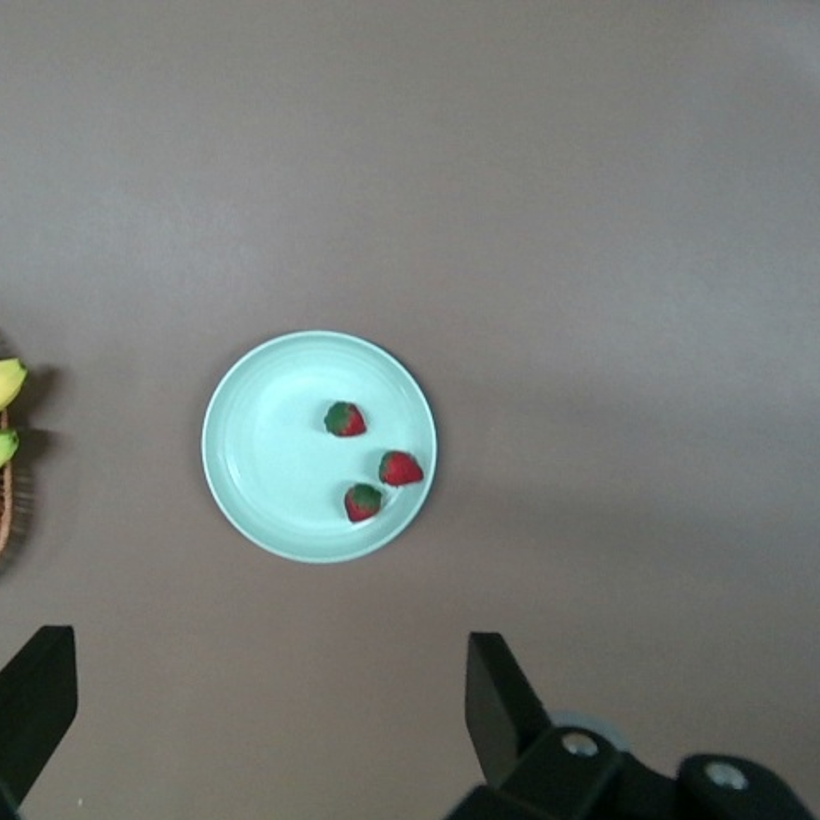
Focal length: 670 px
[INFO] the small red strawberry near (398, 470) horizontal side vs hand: Right
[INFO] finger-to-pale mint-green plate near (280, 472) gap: 0.424 m
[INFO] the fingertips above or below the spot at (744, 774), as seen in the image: Above
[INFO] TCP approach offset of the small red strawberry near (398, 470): 0.391 m
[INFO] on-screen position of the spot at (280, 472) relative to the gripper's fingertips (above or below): Above
